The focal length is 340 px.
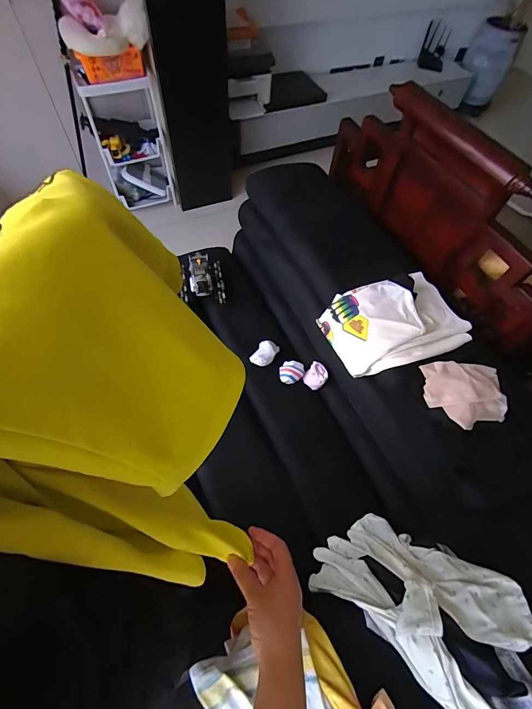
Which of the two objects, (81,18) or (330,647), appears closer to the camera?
(330,647)

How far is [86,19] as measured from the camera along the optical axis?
1.078 metres

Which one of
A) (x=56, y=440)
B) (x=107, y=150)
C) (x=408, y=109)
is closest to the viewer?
(x=56, y=440)

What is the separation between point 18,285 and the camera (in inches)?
6.42

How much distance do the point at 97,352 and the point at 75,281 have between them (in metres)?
0.040

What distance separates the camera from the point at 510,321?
878 millimetres

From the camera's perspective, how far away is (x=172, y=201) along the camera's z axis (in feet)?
6.387

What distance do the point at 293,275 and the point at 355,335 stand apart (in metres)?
0.418

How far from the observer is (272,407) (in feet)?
3.666

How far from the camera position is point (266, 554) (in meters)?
0.458

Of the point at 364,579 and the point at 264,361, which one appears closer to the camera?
the point at 364,579

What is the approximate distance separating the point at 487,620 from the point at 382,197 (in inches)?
43.55

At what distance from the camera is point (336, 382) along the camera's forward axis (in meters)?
1.080

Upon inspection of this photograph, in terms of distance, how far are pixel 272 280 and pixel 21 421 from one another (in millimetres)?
1221

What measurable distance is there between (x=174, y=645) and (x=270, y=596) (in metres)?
0.136

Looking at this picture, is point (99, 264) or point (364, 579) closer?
point (99, 264)

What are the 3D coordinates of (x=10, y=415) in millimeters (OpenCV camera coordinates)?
(-107, 26, 141)

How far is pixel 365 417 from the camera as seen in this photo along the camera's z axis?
3.116 feet

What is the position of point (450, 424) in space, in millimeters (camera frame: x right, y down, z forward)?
(397, 152, 730)

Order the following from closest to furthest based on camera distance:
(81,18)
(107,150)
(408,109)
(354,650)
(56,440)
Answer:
(56,440), (354,650), (408,109), (81,18), (107,150)

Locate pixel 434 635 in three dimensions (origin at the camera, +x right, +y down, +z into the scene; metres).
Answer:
(0.270, 0.449, 0.543)

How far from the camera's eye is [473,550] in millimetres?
740

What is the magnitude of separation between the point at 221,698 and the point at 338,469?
0.593 m
